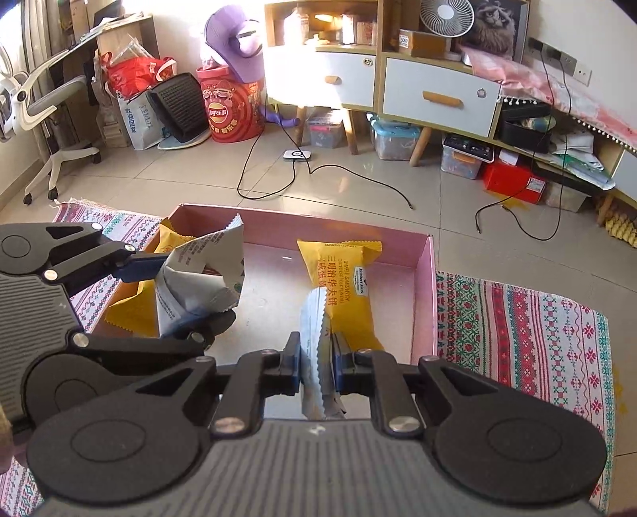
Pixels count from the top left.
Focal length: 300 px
Seen from the camera, the red drum near (x=231, y=107) lies further off than the patterned rug near (x=518, y=330) by about 31.6 inches.
In this image, the depth of the thin white packet near (x=317, y=350) is roughly 4.4 inches.
From the viewpoint of this photo, the pink box near (x=422, y=278) is 9.3 inches away.
